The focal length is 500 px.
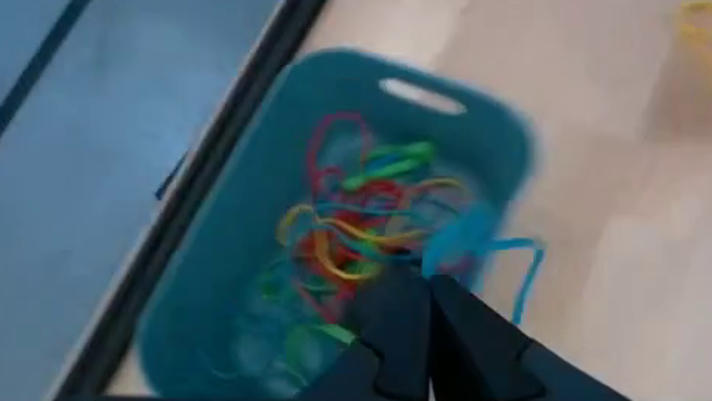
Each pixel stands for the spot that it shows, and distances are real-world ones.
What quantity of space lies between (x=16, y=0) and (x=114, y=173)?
2.767ft

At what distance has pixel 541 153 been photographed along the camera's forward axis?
0.32 m

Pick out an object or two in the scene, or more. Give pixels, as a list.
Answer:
- blue band (520,244)

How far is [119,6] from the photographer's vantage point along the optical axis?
5.085ft

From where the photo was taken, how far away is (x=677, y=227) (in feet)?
0.96

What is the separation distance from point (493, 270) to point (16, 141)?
159.5 cm

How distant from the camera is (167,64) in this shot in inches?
56.82

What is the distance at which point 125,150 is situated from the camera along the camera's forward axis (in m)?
1.36

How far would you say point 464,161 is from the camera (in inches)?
12.22

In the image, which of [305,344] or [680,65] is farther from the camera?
[680,65]

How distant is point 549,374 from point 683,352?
0.27 meters

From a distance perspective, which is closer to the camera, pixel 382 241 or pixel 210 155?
pixel 382 241

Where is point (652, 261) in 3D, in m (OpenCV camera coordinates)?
(0.175, 0.036, 0.289)

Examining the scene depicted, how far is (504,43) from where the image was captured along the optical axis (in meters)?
0.35

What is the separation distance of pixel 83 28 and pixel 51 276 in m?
0.78

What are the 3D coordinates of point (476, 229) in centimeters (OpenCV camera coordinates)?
(7.4, 1.8, 30.2)

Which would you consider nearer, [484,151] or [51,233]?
[484,151]

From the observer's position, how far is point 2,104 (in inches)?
60.21
